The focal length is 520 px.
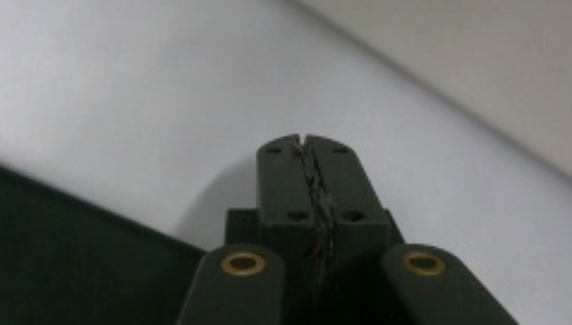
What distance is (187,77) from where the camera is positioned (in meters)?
0.122

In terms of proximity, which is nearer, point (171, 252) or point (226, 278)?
point (226, 278)

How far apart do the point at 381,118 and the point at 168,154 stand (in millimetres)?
50

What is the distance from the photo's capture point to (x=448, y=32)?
0.117 meters

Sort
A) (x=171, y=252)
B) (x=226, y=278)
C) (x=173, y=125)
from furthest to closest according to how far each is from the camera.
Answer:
(x=173, y=125), (x=171, y=252), (x=226, y=278)

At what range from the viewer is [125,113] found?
4.58 inches

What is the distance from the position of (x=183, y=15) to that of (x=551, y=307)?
106 mm

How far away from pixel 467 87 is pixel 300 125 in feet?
0.122

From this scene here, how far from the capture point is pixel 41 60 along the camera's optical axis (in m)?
0.119

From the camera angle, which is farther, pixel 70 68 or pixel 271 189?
pixel 70 68

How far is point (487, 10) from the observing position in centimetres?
12.1

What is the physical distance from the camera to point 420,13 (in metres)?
0.118

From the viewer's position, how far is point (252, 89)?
0.122 metres

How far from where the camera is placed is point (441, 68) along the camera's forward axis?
117 millimetres

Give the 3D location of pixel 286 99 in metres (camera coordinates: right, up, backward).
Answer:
(0.000, 0.015, -0.122)

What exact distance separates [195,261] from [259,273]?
0.023m

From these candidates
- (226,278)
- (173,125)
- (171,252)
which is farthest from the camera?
(173,125)

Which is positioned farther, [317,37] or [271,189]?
[317,37]

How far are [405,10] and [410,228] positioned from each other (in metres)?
0.048

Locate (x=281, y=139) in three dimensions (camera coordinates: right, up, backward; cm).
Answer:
(-0.1, 0.5, -11.4)

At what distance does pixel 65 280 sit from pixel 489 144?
95 mm

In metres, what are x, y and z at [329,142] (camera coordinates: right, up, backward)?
(0.009, 0.004, -0.108)

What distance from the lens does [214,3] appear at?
0.131 metres
